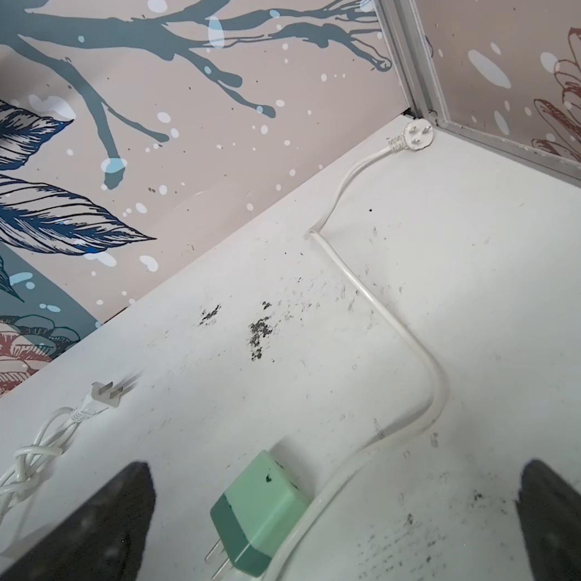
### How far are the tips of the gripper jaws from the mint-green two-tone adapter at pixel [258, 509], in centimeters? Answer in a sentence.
Right now, the mint-green two-tone adapter at pixel [258, 509] is 14.2 centimeters from the gripper tips.

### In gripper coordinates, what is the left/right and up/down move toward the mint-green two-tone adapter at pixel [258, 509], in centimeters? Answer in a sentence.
It's 4.1 centimeters to the left and 11.8 centimeters down in the gripper's frame.

